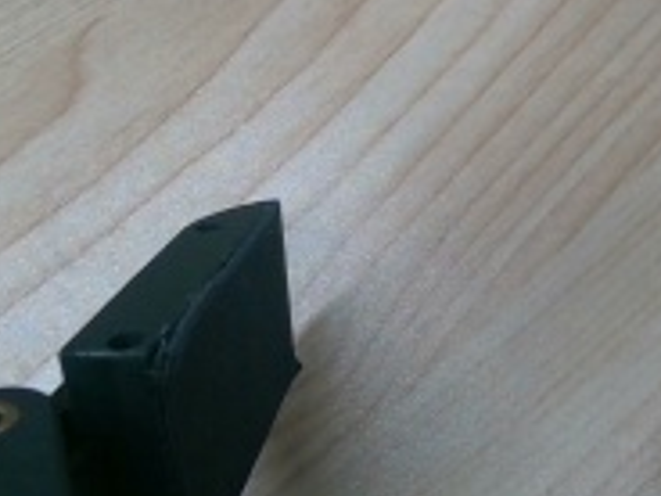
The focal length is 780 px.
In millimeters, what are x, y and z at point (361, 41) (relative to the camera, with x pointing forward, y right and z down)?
(131, 6, -34)

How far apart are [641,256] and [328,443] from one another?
5.0 cm

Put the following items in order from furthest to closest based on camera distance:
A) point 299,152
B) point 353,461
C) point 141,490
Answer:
point 299,152
point 353,461
point 141,490

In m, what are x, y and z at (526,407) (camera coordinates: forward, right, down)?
(0.099, 0.026, 0.021)

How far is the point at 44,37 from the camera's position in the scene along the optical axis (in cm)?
14.2

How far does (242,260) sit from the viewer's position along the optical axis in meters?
0.085

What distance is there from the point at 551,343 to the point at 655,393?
0.60 inches

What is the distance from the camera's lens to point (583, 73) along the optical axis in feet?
0.397

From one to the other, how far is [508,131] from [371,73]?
0.081 feet

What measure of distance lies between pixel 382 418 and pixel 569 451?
2.4 centimetres

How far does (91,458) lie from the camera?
0.072 meters

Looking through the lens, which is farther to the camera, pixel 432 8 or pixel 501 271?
pixel 432 8

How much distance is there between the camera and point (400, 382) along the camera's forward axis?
10.4 centimetres

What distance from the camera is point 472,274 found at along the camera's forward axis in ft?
0.358

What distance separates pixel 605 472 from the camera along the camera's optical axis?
9.4cm

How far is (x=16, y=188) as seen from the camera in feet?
0.422

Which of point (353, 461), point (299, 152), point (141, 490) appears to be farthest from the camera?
point (299, 152)

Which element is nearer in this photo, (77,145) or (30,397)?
(30,397)

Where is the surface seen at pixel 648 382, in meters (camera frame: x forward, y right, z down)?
(0.097, 0.042, 0.018)

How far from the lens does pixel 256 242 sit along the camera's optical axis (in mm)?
88

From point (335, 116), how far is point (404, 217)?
21mm

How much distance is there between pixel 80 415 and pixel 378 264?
0.051m

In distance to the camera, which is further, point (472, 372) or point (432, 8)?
point (432, 8)
